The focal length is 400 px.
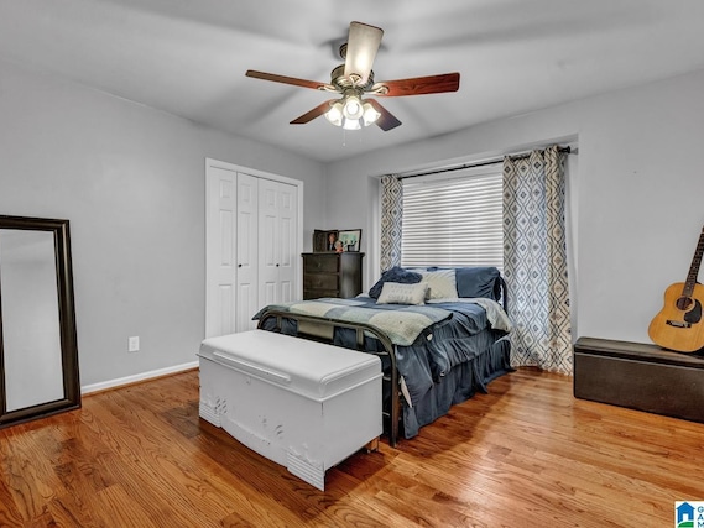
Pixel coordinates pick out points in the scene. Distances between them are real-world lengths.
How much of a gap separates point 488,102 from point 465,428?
8.58ft

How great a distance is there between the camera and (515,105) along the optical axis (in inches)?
139

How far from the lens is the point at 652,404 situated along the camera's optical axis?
281 cm

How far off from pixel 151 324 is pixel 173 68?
6.92ft

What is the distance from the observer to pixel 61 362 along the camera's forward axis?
9.41ft

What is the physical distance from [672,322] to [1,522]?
3992mm

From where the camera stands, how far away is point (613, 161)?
3295 millimetres

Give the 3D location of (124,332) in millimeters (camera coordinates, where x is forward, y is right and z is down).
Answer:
(3371, -1912, 572)

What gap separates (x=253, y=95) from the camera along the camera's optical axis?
328cm

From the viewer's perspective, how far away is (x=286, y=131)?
4.13 meters

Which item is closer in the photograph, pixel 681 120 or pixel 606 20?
pixel 606 20

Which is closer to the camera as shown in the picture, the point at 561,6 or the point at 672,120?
the point at 561,6

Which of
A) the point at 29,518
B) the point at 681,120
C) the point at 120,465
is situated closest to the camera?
the point at 29,518

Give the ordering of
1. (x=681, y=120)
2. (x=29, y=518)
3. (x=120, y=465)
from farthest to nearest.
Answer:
1. (x=681, y=120)
2. (x=120, y=465)
3. (x=29, y=518)

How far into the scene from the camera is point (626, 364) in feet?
9.55

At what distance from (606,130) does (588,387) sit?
2062 millimetres

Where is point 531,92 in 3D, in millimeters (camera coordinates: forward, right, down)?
(3270, 1446, -1387)

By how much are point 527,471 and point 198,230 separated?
332 centimetres

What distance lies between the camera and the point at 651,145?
3137mm

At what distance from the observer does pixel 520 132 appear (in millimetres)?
3754

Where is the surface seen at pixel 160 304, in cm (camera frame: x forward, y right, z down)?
(362, -173, 37)

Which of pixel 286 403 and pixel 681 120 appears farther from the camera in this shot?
pixel 681 120

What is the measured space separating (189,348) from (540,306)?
3359mm
